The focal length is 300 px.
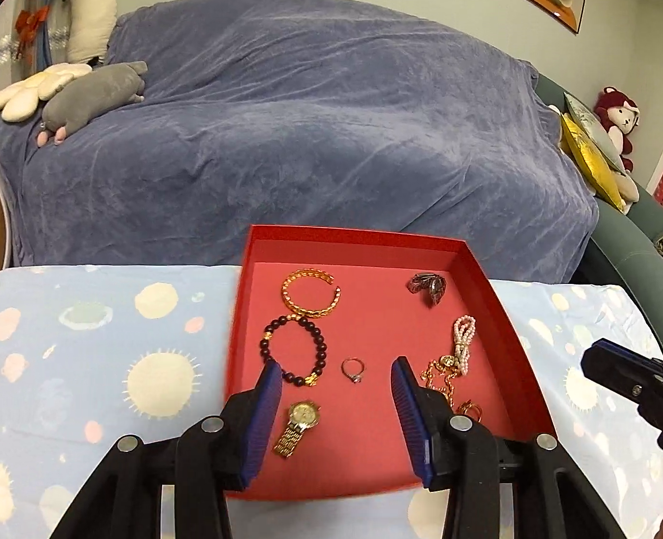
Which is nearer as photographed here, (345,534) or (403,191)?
(345,534)

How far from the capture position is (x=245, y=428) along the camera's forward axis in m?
0.07

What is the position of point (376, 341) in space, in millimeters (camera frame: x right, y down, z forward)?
(42, 66, 266)

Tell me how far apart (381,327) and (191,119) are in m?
0.77

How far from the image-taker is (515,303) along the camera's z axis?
0.34 m

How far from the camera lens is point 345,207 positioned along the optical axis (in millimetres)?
734

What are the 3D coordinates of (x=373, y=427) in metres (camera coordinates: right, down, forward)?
(0.032, 0.121, 0.205)

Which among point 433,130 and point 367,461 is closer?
point 367,461

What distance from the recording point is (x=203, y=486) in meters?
0.05

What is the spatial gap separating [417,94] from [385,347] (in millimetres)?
1032

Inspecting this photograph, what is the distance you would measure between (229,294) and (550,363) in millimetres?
367

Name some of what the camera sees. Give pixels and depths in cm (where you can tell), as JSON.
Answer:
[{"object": "pale blue patterned cloth", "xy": [71, 355]}, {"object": "gold watch", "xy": [299, 426], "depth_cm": 18.4}, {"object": "red tray", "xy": [485, 311], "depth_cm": 27.6}, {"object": "gold chain", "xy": [442, 379]}, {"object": "dark bead bracelet", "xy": [294, 351]}, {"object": "blue-covered sofa", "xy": [312, 129], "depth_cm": 68.7}]

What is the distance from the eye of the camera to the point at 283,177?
68.6cm

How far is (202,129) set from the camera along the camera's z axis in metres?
0.65

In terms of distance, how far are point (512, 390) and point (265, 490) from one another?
0.734ft

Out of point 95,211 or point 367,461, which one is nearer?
point 367,461

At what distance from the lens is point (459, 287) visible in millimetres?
325

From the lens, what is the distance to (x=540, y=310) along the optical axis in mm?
339
